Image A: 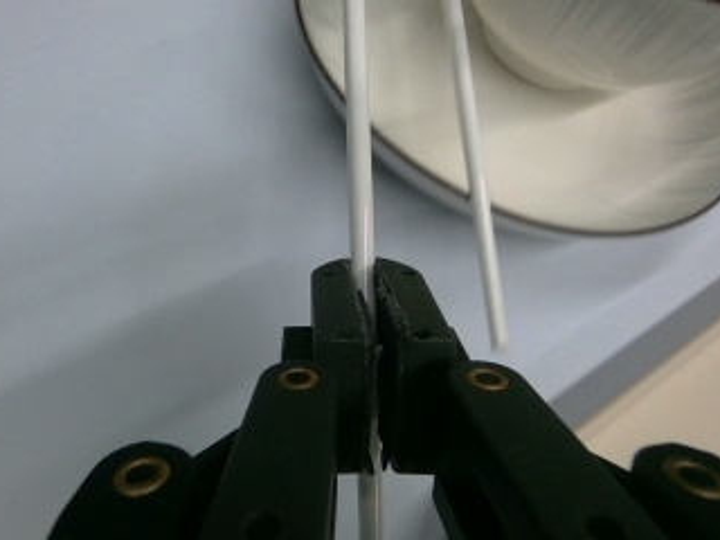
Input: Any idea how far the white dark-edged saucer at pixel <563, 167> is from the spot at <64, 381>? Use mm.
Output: 189 mm
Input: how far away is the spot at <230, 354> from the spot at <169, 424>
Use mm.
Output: 26 mm
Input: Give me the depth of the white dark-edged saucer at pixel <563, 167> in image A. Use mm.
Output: 196 mm
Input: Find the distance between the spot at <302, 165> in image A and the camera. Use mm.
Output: 176 mm
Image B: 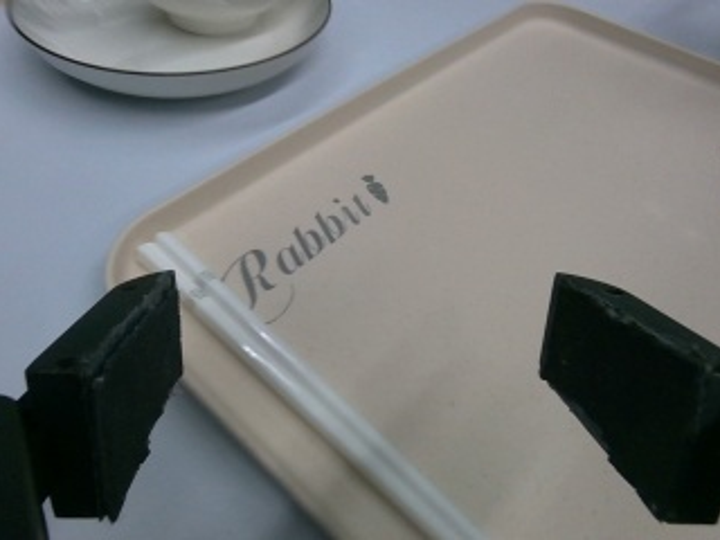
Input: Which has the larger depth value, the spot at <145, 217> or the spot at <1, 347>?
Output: the spot at <145, 217>
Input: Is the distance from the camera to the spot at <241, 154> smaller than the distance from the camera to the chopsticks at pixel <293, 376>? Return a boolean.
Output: false
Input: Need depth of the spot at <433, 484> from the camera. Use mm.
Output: 159 mm
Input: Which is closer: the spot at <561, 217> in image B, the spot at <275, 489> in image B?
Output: the spot at <275, 489> in image B
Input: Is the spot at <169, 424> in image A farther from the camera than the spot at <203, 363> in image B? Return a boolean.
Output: false
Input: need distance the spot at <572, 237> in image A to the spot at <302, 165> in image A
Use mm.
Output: 93 mm
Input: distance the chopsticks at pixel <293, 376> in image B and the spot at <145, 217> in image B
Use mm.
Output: 92 mm
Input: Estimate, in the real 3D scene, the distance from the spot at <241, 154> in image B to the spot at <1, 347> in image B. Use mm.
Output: 139 mm
